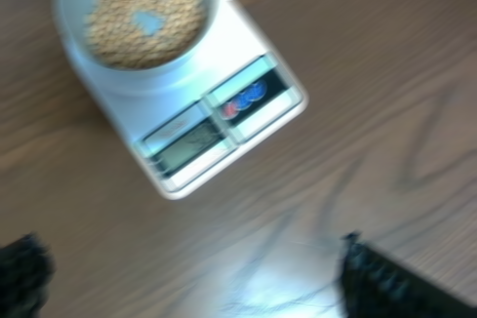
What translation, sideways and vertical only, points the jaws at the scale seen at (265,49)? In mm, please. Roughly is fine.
right 62 mm, up 15 mm
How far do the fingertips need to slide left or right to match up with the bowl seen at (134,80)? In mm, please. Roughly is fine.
left 47 mm
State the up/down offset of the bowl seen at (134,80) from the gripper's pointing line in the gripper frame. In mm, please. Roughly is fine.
up 2 mm
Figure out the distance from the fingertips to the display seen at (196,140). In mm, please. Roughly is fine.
202 mm
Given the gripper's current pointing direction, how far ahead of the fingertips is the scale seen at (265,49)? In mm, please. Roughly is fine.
239 mm
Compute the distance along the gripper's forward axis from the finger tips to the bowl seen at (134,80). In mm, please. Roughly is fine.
181 mm
